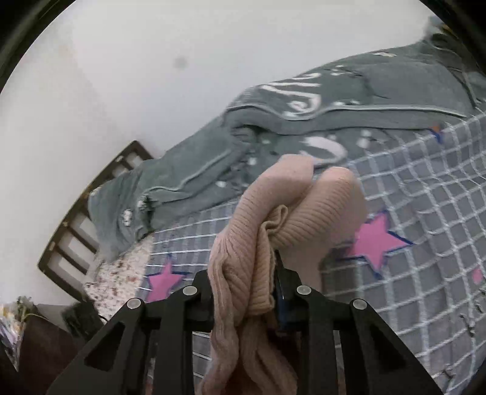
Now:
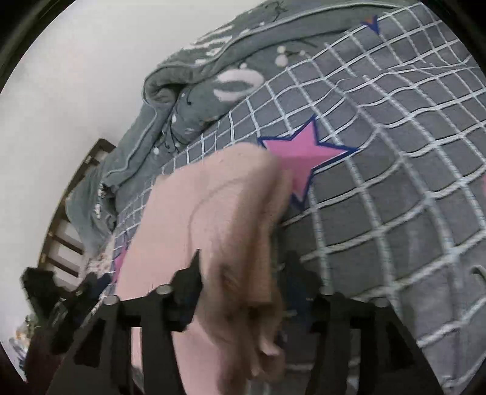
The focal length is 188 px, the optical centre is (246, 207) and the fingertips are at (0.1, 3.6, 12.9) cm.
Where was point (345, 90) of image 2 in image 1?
[409, 193]
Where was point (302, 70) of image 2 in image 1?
[381, 160]
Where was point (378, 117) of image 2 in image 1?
[428, 224]
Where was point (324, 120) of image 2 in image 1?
[393, 213]
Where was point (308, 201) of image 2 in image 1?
[381, 274]
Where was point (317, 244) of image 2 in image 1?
[387, 303]
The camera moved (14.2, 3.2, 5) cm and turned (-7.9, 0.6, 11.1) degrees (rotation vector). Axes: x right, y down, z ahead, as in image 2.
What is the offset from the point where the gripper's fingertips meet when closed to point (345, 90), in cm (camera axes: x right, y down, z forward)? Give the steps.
Same point in image 1: (409, 193)
Lens distortion: too large to triangulate
Estimated depth: about 17.1 cm
Right of the camera: about 11.9 cm
Down from the camera: about -14.1 cm
From the fingertips = (right, down, depth) - fingertips = (11.9, -14.1, 17.1) - (0.1, 3.6, 12.9) = (11.8, -17.7, 4.2) cm
Between the fingers? no
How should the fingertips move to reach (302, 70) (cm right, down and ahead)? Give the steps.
Same point in image 1: (381, 160)
Lens distortion: too large to triangulate
Estimated depth: about 21.5 cm
Right of the camera: about 8.4 cm
Down from the camera: about -20.4 cm
From the fingertips = (right, down, depth) - fingertips = (8.4, -20.4, 21.5) - (0.1, 3.6, 12.9) = (8.3, -24.0, 8.6) cm
Between the fingers? no
